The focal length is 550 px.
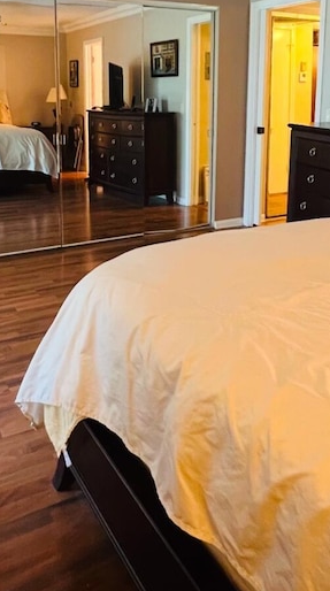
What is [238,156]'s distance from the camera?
5.30 metres

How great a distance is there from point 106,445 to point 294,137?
2817mm

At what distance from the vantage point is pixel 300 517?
3.11 ft

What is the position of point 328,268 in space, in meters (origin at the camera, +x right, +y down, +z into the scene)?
(0.50, -0.08, 1.66)

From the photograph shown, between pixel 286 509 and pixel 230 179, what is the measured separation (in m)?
4.64

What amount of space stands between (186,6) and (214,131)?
1198 millimetres

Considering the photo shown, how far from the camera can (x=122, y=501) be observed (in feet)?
5.49

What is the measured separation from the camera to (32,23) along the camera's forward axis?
4209 millimetres

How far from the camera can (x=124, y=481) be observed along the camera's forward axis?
64.7 inches

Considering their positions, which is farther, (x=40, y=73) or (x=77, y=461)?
(x=40, y=73)

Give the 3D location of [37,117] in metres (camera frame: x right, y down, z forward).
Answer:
(-1.07, -1.50, 4.58)

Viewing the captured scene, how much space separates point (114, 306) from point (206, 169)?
420 cm

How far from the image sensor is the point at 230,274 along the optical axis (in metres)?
1.62

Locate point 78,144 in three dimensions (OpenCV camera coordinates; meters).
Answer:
(-0.77, -1.35, 4.85)

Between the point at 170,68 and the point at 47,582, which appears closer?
the point at 47,582

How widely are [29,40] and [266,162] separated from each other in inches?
96.4

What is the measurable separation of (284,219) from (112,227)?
1.77 meters

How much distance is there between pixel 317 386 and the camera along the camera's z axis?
3.58ft

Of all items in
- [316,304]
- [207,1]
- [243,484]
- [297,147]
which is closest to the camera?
[243,484]

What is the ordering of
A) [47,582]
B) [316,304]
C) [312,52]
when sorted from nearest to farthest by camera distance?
[316,304] → [47,582] → [312,52]

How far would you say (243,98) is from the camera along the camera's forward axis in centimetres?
508

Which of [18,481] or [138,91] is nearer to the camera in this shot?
[18,481]

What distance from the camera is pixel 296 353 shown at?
3.93 feet
